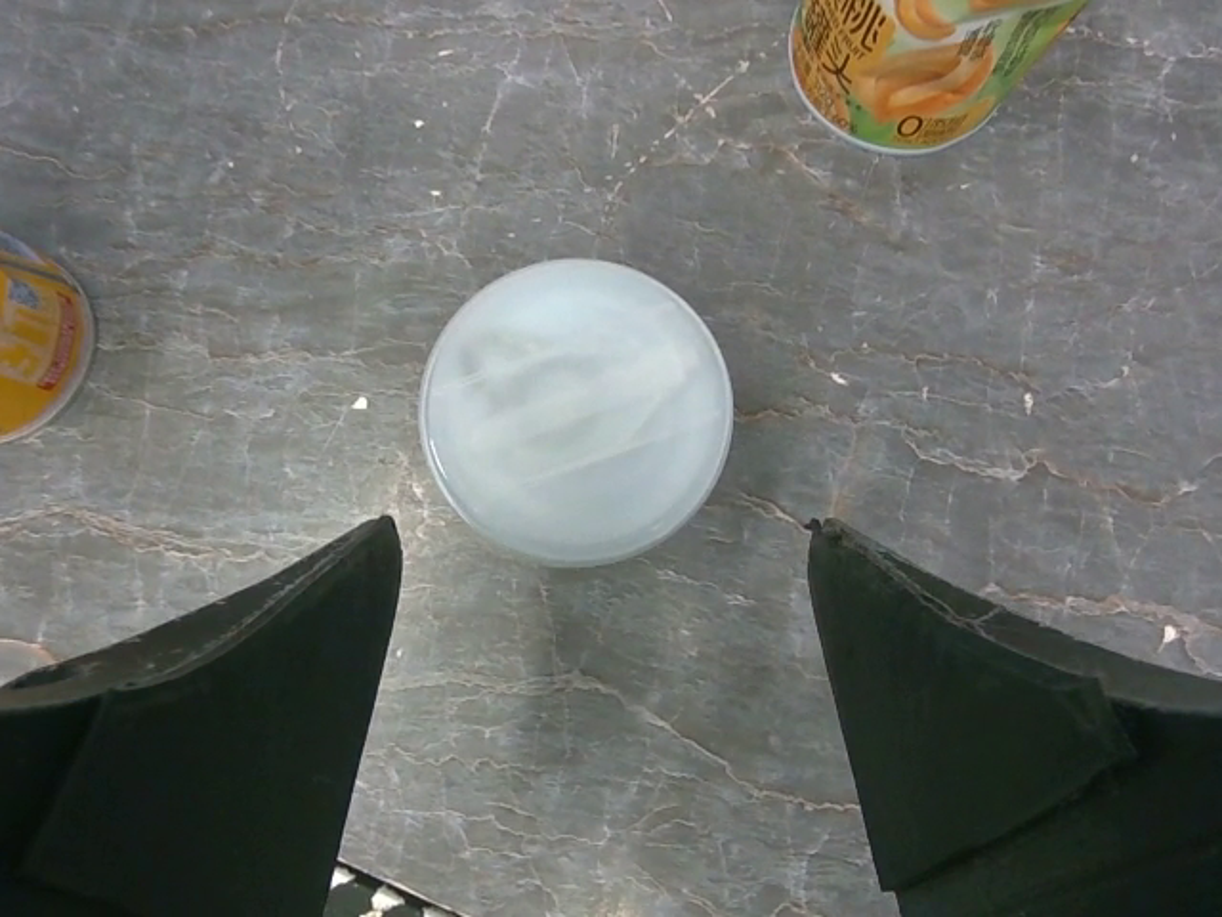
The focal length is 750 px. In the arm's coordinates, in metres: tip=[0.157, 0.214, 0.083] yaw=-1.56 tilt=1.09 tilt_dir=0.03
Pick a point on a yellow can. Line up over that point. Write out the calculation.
Yellow can: at (35, 341)
Spot straight below the gripper: (602, 547)
Offset right in the picture ≈ -0.163 m
Offset up in the picture ≈ 0.062 m
Picture right, in the arm's axes = (cos(yaw), sin(yaw)) = (cos(-1.56), sin(-1.56)) = (0.011, -1.000)
Picture up, in the arm's axes = (-sin(yaw), cos(yaw)) = (1.000, 0.011)
Move = offset right · picture right + offset up · picture up = -0.163 · (0.011, -1.000) + 0.062 · (1.000, 0.011) = (0.060, 0.164) m
Target = tip + move = (0.157, 0.214) + (0.060, 0.164) = (0.217, 0.378) m
Distance to move = √(0.060² + 0.164²) = 0.175 m
Lined up already (within 0.02 m)? 0.175 ≥ 0.02, so no
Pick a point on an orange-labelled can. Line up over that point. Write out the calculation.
Orange-labelled can: at (913, 67)
Spot straight below the gripper: (602, 547)
Offset right in the picture ≈ 0.085 m
Offset up in the picture ≈ 0.135 m
Picture right, in the arm's axes = (cos(yaw), sin(yaw)) = (cos(-1.56), sin(-1.56)) = (0.011, -1.000)
Picture up, in the arm's axes = (-sin(yaw), cos(yaw)) = (1.000, 0.011)
Move = offset right · picture right + offset up · picture up = 0.085 · (0.011, -1.000) + 0.135 · (1.000, 0.011) = (0.136, -0.084) m
Target = tip + move = (0.157, 0.214) + (0.136, -0.084) = (0.293, 0.130) m
Distance to move = √(0.136² + (-0.084)²) = 0.160 m
Lined up already (within 0.02 m)? 0.160 ≥ 0.02, so no
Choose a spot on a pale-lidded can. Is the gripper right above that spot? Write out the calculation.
Pale-lidded can: at (575, 409)
Spot straight below the gripper: (602, 547)
Offset right in the picture ≈ -0.006 m
Offset up in the picture ≈ 0.029 m
Picture right, in the arm's axes = (cos(yaw), sin(yaw)) = (cos(-1.56), sin(-1.56)) = (0.011, -1.000)
Picture up, in the arm's axes = (-sin(yaw), cos(yaw)) = (1.000, 0.011)
Move = offset right · picture right + offset up · picture up = -0.006 · (0.011, -1.000) + 0.029 · (1.000, 0.011) = (0.029, 0.006) m
Target = tip + move = (0.157, 0.214) + (0.029, 0.006) = (0.186, 0.220) m
Distance to move = √(0.029² + 0.006²) = 0.030 m
Lined up (within 0.02 m)? 0.030 ≥ 0.02, so no
